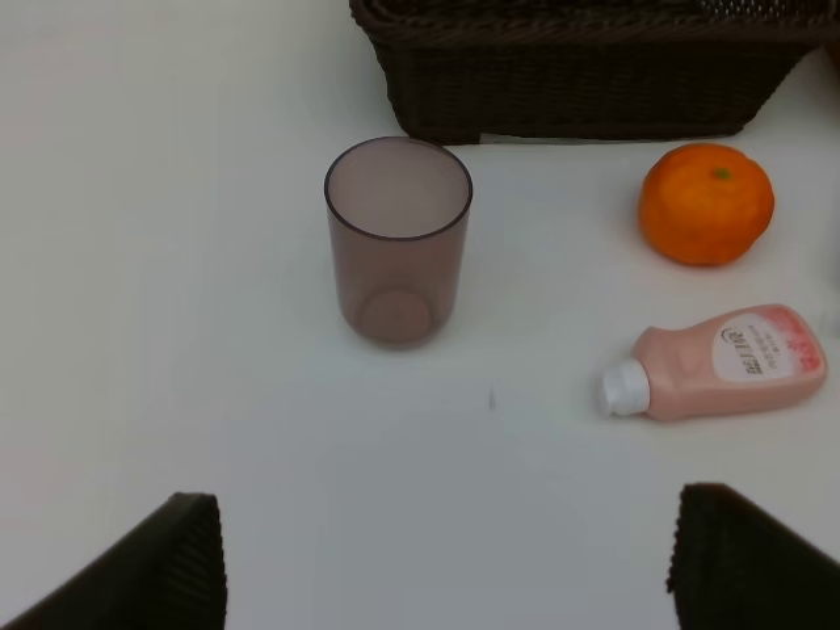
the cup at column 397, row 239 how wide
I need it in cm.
6.6cm
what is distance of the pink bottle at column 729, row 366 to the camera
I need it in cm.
40.3cm
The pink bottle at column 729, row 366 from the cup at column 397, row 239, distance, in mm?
182mm
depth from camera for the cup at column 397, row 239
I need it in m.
0.357m
